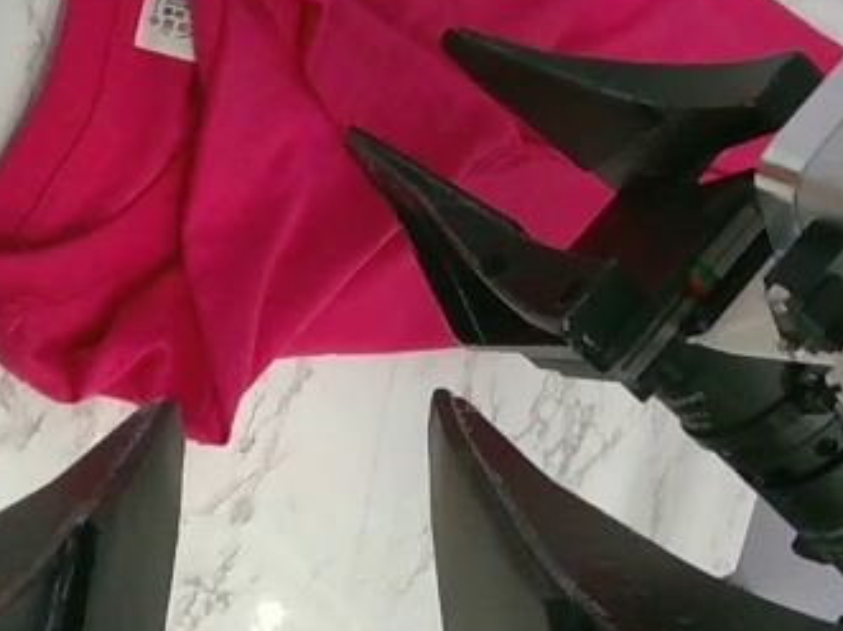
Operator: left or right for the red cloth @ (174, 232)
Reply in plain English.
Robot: left
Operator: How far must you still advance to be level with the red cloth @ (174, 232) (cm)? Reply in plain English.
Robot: 15.4 cm more.
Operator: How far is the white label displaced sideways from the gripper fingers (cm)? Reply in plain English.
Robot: It's 4.3 cm left.
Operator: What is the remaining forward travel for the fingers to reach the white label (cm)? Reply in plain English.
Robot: The white label: 19.1 cm.
